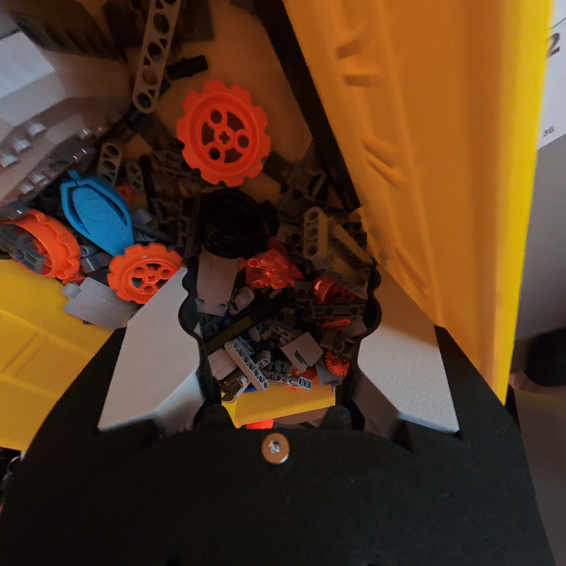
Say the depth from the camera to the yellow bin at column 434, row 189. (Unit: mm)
50 mm

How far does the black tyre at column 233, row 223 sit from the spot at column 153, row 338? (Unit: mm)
72 mm

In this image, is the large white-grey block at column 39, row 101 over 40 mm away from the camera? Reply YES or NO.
YES

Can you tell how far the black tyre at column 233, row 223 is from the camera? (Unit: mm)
129 mm

